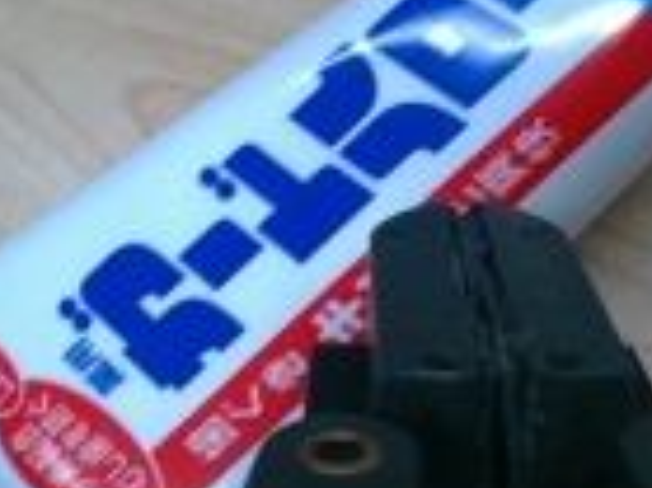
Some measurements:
**Question:** Seen from the camera, which is farther off, pixel (x=471, y=419) or pixel (x=204, y=138)? Answer in JSON.
**Answer:** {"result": "pixel (x=204, y=138)"}

**Question:** How far does pixel (x=246, y=316) lie from the point of view of this shot? Measure in centimeters. Answer in JSON.
**Answer:** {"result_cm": 11.6}

**Question:** Tell me the distance from the viewpoint to pixel (x=171, y=429). Measure in centimeters. Answer in JSON.
**Answer:** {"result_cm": 11.1}

**Question:** what is distance of pixel (x=457, y=11) to the camera
Measure in centimeters. Answer in JSON.
**Answer:** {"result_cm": 12.2}

